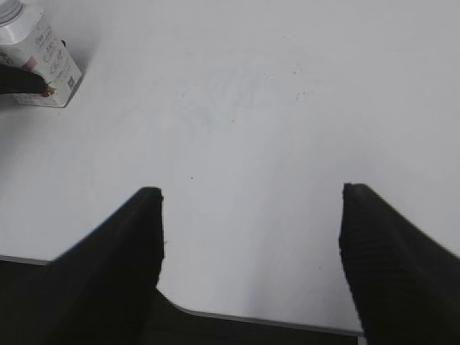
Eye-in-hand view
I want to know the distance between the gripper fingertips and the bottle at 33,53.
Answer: about 360 millimeters
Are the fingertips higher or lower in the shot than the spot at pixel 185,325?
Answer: higher
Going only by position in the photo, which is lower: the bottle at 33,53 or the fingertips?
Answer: the fingertips
